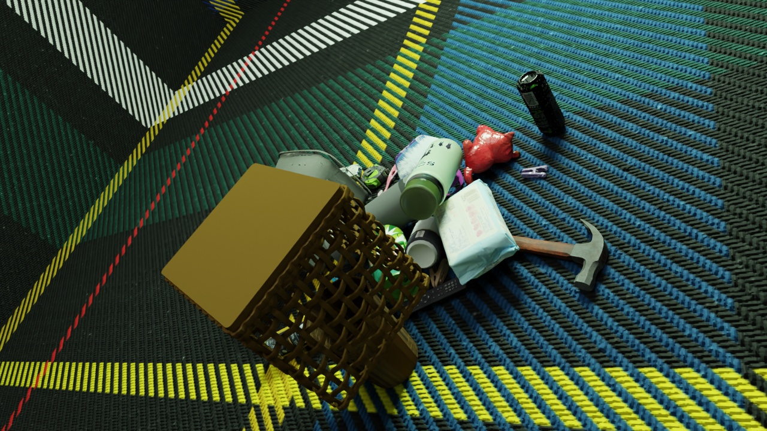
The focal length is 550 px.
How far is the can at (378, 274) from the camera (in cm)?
104.8
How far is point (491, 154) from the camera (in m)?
1.05
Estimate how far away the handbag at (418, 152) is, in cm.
118.7
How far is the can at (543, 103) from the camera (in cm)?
105.0
